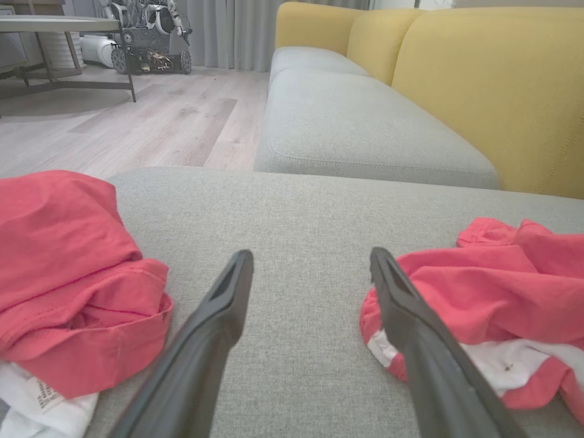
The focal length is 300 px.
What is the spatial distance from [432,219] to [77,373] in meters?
0.359

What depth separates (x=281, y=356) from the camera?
0.671 ft

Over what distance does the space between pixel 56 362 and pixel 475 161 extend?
0.780 metres

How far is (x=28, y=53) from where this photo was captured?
2.148 metres

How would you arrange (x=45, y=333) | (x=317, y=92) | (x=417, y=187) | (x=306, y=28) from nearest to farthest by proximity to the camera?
(x=45, y=333), (x=417, y=187), (x=317, y=92), (x=306, y=28)

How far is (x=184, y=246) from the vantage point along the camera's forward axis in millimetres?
295

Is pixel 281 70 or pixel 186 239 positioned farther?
pixel 281 70

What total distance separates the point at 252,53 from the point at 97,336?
3.812 m

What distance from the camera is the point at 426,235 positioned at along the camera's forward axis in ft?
1.067

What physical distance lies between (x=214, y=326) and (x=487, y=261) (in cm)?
19.6

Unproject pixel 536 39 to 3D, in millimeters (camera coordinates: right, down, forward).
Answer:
(563, -417, 643)

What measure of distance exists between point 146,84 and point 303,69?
1.709 m

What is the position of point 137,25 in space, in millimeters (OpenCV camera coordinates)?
(-1458, -1824, 2893)

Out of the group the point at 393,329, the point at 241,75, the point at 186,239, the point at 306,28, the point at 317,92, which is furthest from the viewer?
the point at 241,75

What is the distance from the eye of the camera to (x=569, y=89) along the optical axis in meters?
0.550

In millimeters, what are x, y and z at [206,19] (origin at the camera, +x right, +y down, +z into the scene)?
(-902, -2112, 3238)

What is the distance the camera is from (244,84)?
2.823 metres

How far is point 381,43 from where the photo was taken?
166.8cm

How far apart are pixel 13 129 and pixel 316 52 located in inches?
74.72

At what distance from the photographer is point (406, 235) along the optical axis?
0.323m

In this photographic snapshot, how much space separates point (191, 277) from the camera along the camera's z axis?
0.261 metres

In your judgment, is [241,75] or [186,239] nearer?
[186,239]

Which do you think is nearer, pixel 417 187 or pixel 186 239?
pixel 186 239
